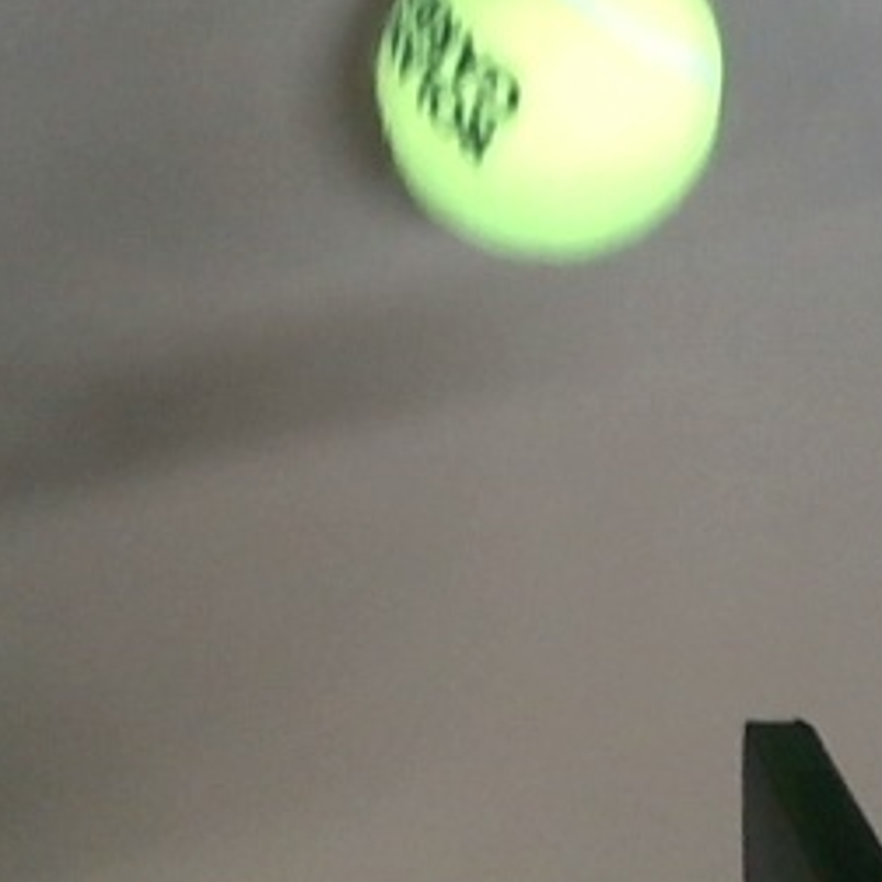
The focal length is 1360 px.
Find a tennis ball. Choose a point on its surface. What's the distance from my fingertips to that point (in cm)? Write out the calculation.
Where the fingertips would meet: at (346, 750), depth ≈ 16.4 cm
Tennis ball: at (547, 75), depth ≈ 24.3 cm
Forward = object depth − fingertip depth = 24.3 − 16.4 = 7.9 cm
Right of the fingertips ≈ 3.1 cm
Down from the fingertips ≈ -9.2 cm
Distance = √(forward² + right² + down²) = √(7.9² + 3.1² + (-9.2)²) = 12.5 cm
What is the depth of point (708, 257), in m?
0.315
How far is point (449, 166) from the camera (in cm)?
25.2
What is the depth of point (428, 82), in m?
0.251
